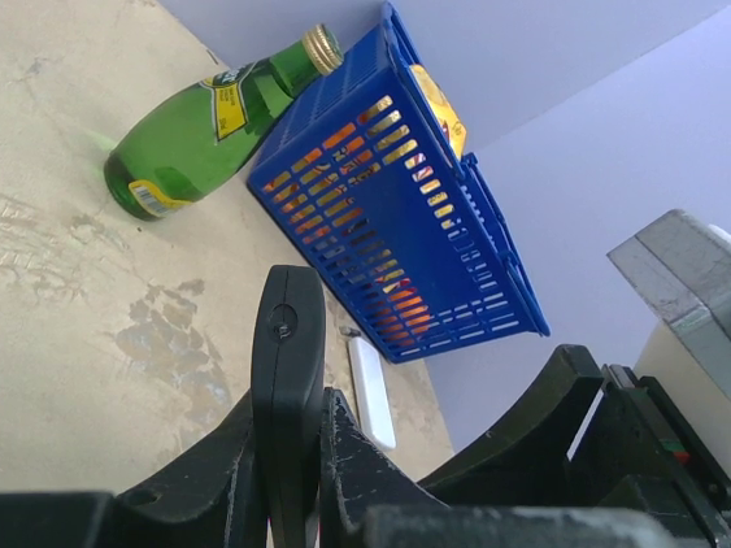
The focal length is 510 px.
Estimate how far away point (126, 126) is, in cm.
41.6
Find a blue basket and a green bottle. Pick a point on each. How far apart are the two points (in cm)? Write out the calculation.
Blue basket: at (397, 221), depth ≈ 55.3 cm
Green bottle: at (201, 135), depth ≈ 33.0 cm
Difference across the image ≈ 16.1 cm
Depth difference = 55.3 − 33.0 = 22.3 cm
Distance = √(difference across the image² + depth difference²) = √(16.1² + 22.3²) = 27.5 cm
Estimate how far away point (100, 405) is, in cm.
28.6
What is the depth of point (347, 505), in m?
0.069
